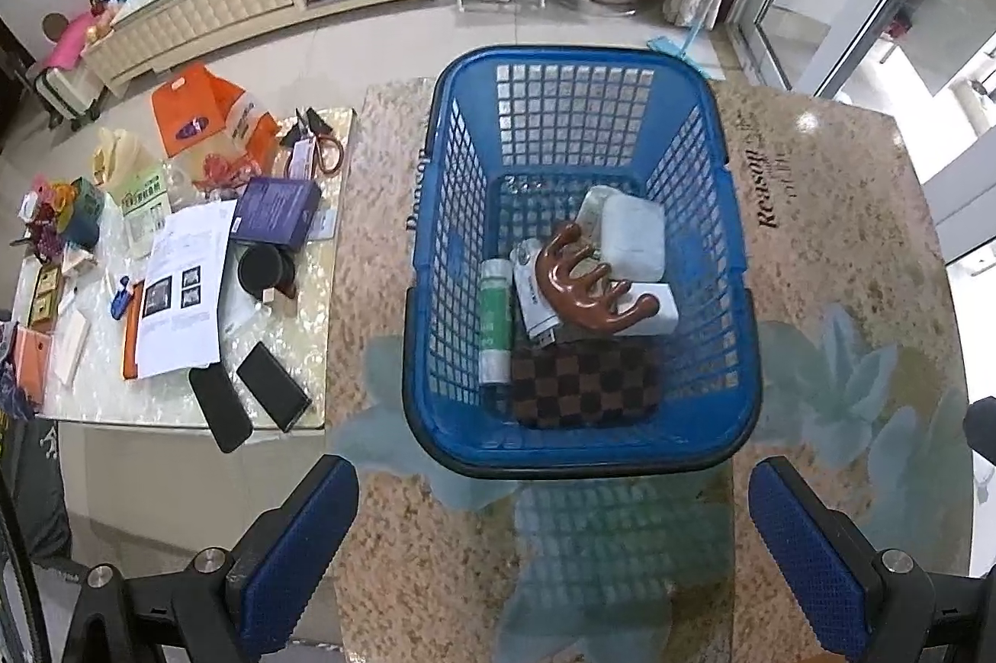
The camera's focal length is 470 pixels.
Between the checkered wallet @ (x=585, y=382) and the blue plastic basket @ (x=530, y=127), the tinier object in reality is the checkered wallet.
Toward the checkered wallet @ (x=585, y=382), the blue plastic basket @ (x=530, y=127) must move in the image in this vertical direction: down.
